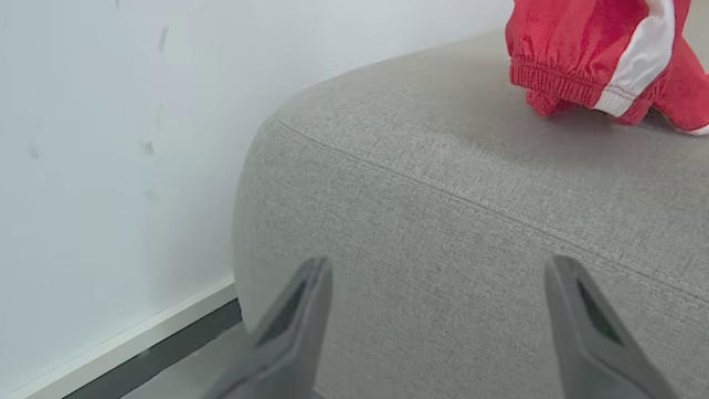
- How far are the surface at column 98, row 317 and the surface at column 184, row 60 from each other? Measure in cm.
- about 25 cm
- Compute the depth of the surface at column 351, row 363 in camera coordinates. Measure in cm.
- about 40 cm
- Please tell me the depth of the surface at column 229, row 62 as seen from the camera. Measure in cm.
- about 56 cm
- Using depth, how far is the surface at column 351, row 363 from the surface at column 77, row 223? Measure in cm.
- about 27 cm
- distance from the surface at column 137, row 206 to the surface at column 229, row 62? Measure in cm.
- about 16 cm
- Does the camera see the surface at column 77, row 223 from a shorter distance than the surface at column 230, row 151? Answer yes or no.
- yes
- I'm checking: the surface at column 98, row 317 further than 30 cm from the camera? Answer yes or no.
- yes
